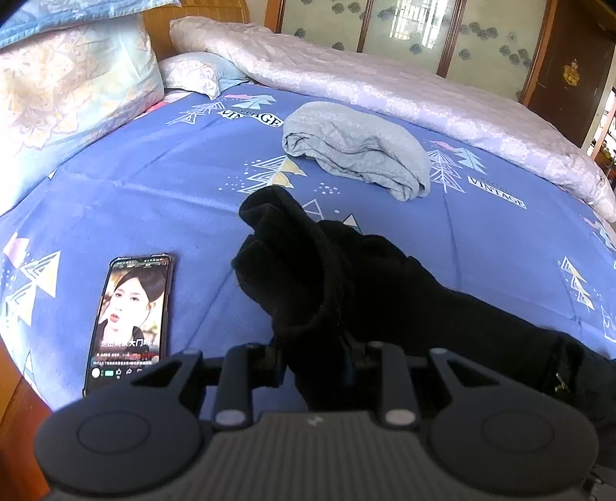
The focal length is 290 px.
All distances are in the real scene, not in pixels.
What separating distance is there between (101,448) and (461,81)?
2373 mm

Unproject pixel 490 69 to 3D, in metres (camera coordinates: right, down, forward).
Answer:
(1.288, -1.452, 1.452)

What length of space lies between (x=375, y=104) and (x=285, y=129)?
463 millimetres

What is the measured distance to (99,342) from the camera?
0.192 m

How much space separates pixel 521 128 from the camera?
30.71 inches

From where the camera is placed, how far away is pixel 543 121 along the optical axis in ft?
3.135

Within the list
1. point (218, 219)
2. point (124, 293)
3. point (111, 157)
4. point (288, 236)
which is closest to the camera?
point (288, 236)

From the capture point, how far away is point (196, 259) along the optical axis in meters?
0.290

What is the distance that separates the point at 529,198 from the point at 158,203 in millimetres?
794

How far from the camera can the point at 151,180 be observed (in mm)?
382

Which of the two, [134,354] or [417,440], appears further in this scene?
[134,354]

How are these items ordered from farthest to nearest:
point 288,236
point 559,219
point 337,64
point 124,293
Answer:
point 337,64
point 559,219
point 124,293
point 288,236

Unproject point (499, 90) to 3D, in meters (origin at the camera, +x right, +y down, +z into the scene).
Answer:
(1.386, -1.326, 1.538)

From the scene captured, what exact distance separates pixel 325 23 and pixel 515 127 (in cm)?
155.7

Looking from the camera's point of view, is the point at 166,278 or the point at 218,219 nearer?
the point at 166,278

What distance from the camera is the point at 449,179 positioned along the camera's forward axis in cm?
52.7

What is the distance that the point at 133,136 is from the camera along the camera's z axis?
1.575 ft

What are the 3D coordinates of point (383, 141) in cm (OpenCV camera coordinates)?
(10.7, -19.7, 41.7)

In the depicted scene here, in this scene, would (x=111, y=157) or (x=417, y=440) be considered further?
(x=111, y=157)

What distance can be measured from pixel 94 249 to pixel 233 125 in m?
0.399

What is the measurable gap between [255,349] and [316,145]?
39.0cm

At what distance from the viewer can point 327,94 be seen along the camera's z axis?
770mm

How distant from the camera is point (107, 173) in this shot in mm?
383
